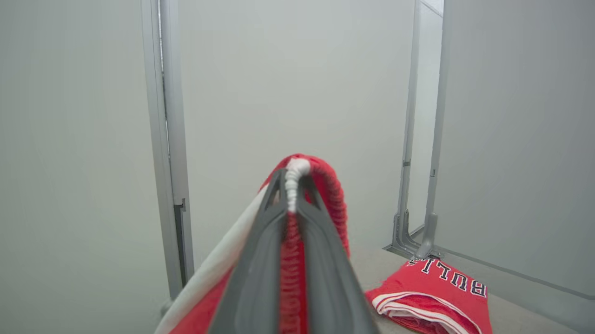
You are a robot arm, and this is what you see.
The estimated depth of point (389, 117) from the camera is 1032 millimetres.
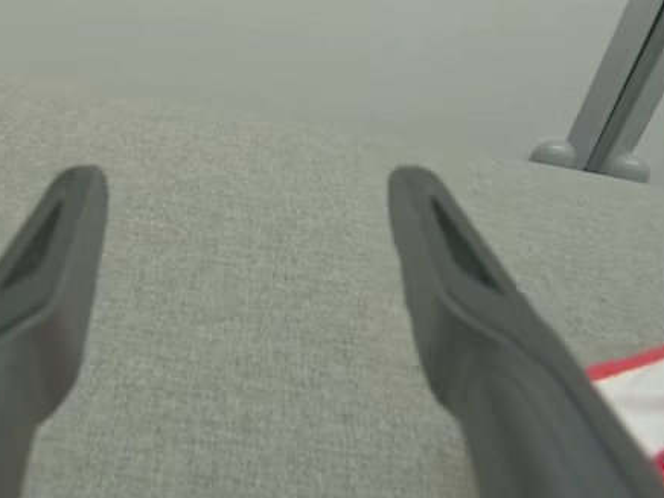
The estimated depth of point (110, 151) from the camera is 316 millimetres.
